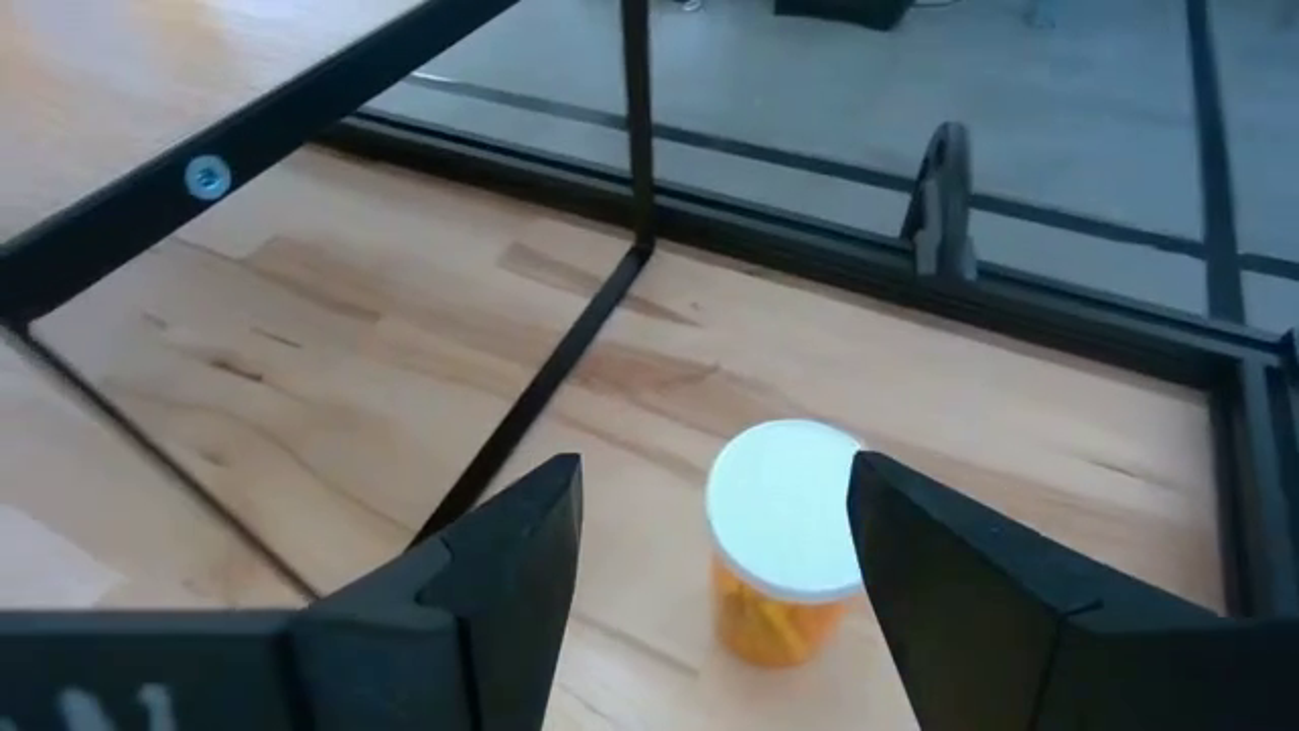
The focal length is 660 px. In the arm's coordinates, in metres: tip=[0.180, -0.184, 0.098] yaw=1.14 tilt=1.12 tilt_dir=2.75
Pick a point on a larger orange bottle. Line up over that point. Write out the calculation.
Larger orange bottle: at (784, 541)
Spot straight below the gripper: (720, 692)
Offset right in the image ≈ 0.016 m
Offset up in the image ≈ 0.014 m
Image right, in the arm's axes = (cos(yaw), sin(yaw)) = (cos(1.14), sin(1.14)) = (0.418, 0.909)
Image up, in the arm's axes = (-sin(yaw), cos(yaw)) = (-0.909, 0.418)
Move = offset right * image right + offset up * image up = 0.016 * (0.418, 0.909) + 0.014 * (-0.909, 0.418) = (-0.006, 0.020) m
Target = tip + move = (0.180, -0.184) + (-0.006, 0.020) = (0.174, -0.164) m
Distance to move = sqrt((-0.006)^2 + 0.020^2) = 0.021 m
Lined up to begin with (within 0.02 m)? 0.021 >= 0.02, so no
